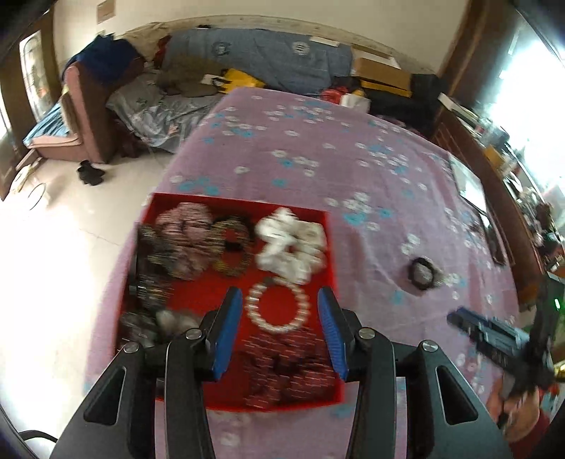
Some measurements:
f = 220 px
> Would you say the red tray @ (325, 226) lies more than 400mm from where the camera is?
Nope
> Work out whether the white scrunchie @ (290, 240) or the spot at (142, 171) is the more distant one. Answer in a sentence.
Given the white scrunchie @ (290, 240) and the spot at (142, 171), the farther one from the lens is the spot at (142, 171).
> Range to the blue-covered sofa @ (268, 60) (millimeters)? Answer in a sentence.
Seen from the camera, the blue-covered sofa @ (268, 60) lies at a depth of 1126mm.
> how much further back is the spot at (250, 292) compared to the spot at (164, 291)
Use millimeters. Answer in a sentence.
The distance from the camera to the spot at (250, 292) minus the distance to the spot at (164, 291) comes out to 38mm.
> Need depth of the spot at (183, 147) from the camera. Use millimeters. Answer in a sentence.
The spot at (183, 147) has a depth from the camera of 355mm.
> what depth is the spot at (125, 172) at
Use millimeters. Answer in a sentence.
The spot at (125, 172) has a depth from the camera of 1261mm.
